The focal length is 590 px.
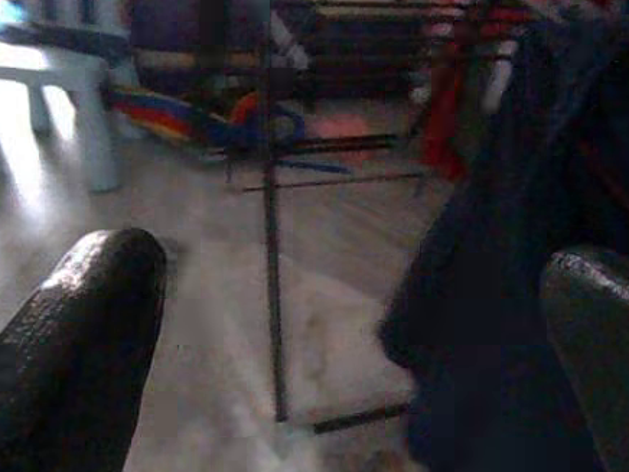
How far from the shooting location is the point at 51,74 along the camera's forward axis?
1.135 meters

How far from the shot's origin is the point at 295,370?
0.974 metres

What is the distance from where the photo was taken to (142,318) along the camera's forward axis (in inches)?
3.50

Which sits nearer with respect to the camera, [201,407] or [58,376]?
[58,376]

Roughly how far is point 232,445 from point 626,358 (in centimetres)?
85.6

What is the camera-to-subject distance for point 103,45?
4.065 ft

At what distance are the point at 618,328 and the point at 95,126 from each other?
1.251m

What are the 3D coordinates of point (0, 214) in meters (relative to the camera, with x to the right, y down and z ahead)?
(-0.643, -0.044, 1.206)

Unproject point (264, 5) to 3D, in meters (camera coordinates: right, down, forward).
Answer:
(-0.057, -0.265, 0.671)

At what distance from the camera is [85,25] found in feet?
4.272

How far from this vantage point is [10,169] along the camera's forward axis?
132.4cm

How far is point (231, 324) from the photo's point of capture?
1035 mm

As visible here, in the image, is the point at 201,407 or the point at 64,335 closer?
the point at 64,335

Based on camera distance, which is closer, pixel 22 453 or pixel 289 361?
pixel 22 453

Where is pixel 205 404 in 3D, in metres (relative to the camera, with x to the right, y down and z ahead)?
(-0.168, 0.260, 0.912)

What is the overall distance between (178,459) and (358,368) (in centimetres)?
31.9

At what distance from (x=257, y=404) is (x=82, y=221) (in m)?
0.565

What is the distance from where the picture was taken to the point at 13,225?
1.183 metres

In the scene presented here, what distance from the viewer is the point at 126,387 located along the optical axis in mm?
84

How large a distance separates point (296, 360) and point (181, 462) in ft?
0.808

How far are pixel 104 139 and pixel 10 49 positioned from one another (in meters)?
0.247
